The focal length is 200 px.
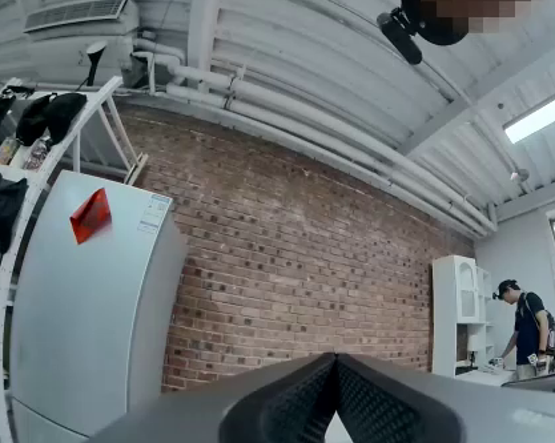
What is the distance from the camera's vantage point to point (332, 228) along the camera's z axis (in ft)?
4.81

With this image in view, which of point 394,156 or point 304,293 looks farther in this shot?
point 394,156

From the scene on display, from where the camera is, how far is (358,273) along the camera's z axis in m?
1.37

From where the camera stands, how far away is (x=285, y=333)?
43.41 inches

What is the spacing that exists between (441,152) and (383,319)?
1696 mm

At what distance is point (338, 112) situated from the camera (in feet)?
5.17

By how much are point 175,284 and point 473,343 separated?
8.387 feet

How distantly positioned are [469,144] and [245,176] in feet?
6.57

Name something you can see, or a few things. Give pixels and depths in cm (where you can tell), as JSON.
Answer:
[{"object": "white ribbed ceiling", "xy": [302, 3]}, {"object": "tall white cupboard", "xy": [459, 310], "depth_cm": 112.4}, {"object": "big grey cabinet", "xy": [88, 310]}]

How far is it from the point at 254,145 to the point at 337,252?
3.353 feet

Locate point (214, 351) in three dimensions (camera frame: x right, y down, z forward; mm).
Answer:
(-380, 693, 984)

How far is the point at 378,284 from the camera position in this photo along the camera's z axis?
4.526 ft

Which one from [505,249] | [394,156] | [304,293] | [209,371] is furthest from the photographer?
[505,249]

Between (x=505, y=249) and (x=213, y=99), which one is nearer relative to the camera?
(x=213, y=99)

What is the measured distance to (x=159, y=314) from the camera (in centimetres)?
76.1

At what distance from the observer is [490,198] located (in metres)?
1.72

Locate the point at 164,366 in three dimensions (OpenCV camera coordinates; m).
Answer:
(-0.655, 0.729, 0.894)

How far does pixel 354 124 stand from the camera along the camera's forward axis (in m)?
1.62
